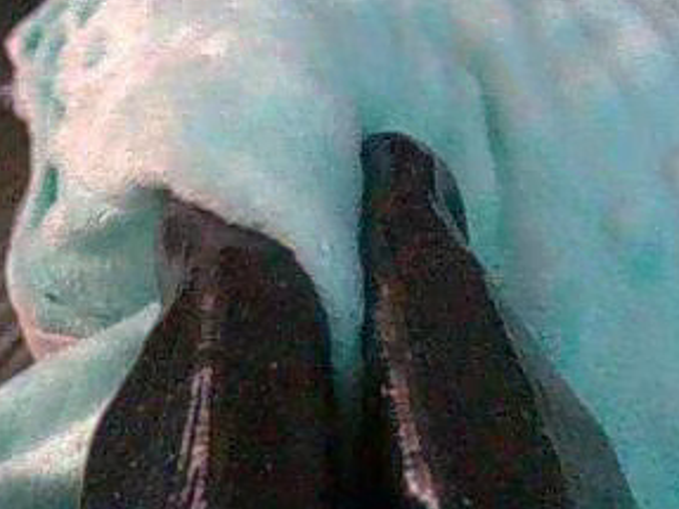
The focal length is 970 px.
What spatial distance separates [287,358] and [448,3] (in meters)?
0.078

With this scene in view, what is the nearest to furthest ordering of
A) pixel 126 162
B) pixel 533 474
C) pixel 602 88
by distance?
pixel 533 474 → pixel 126 162 → pixel 602 88

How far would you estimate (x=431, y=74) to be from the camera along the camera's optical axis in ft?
0.398

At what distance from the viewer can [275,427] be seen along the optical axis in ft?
0.211

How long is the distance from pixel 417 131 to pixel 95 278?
41 mm

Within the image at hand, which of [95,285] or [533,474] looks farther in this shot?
[95,285]

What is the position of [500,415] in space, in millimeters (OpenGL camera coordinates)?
(10, -10, -66)

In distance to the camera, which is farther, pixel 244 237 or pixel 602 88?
pixel 602 88

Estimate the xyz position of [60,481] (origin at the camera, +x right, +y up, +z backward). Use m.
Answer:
(-0.024, -0.019, -0.084)

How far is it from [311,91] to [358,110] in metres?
0.011

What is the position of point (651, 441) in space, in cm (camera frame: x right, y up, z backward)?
(2.9, -1.7, -9.7)

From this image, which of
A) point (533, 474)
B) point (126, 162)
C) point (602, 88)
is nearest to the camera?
point (533, 474)

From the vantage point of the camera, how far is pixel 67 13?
146mm

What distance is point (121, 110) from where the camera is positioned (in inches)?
3.86

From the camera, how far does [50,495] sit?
3.29 inches

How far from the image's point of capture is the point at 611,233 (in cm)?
11.1

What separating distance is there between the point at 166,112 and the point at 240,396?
0.038m

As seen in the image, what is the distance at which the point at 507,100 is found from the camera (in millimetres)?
125

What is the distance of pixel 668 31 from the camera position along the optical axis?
0.136 meters

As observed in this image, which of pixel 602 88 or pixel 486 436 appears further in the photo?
pixel 602 88

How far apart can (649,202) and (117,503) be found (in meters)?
0.075

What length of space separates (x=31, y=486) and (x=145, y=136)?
1.30 inches

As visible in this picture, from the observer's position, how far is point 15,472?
0.084 metres
